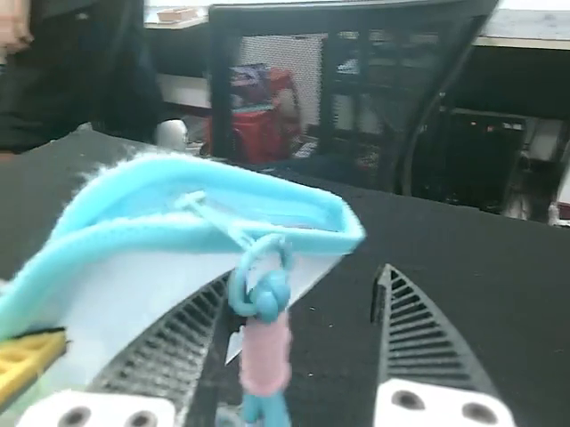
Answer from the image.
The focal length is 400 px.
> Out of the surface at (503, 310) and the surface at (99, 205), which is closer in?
surface at (99, 205)
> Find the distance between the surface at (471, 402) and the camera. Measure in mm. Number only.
73
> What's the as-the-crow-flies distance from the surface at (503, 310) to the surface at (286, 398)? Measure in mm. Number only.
178
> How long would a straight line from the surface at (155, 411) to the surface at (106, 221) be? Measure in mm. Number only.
59
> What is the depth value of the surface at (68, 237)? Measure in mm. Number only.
112
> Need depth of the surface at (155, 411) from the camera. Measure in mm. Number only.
73
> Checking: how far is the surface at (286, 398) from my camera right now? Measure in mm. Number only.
267
